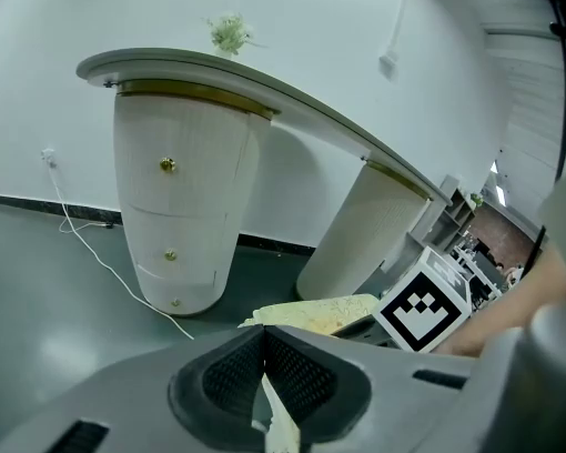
Q: how far the round drawer pedestal located at (175, 197) from pixel (228, 328)
In centimeters, please. Leave out the unit.
A: 57
Q: I'd like the distance from the camera to the round drawer pedestal located at (175, 197). In centimeters, please. Leave out the unit.
A: 29
Q: If you stretched a string from pixel (405, 253) straight to pixel (295, 149), how long would it be? In centimeters, please. Leave out the unit.
A: 137
Q: In three-dimensional space, how far apart are pixel (299, 247) and pixel (299, 132)? In centimeters, please. Leave out the unit.
A: 72
Q: How far is pixel (299, 247) from me, looking through this camera? In centimeters, please. Leave out the unit.
A: 118
Q: From the camera, how far is pixel (299, 132)? In centimeters, please. Leave out the unit.
A: 79
Q: Find the distance between pixel (203, 171) and the camera. In centimeters, please. Leave out the unit.
A: 29
